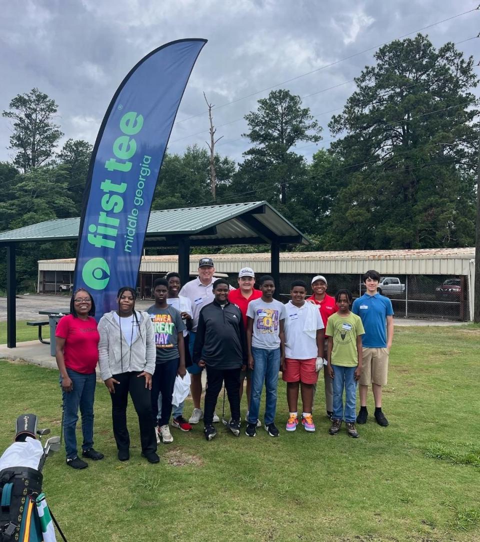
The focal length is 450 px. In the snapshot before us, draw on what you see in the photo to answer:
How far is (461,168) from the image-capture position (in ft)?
108

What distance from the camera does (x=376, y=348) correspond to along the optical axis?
4.92m

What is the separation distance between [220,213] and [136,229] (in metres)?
2.36

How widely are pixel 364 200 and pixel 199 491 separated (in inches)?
1259

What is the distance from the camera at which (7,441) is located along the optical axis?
4551mm

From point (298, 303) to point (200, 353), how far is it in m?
1.15

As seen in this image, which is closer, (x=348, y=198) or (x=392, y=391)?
(x=392, y=391)

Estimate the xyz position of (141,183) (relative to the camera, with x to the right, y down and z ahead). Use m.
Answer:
(-1.28, -1.14, 5.82)

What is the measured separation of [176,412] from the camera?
197 inches

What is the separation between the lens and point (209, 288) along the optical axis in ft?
16.9

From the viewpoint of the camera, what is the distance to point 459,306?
1778 cm

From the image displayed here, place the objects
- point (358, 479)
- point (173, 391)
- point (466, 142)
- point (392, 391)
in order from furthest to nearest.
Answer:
point (466, 142) > point (392, 391) > point (173, 391) > point (358, 479)

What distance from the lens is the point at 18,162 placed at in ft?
175

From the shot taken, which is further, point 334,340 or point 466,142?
point 466,142

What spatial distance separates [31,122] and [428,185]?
1784 inches

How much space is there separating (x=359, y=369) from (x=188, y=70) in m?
4.52

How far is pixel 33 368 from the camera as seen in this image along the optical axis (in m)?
8.01

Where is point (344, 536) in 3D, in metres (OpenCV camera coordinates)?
(0.68, 1.73, 2.92)

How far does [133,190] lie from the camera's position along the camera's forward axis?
227 inches

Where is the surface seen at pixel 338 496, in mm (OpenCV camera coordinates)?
(755, 1728, 3424)

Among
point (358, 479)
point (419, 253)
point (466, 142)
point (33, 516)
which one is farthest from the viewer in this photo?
point (466, 142)

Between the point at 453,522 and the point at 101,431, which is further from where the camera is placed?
the point at 101,431

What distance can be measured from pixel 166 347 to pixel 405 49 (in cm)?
3799
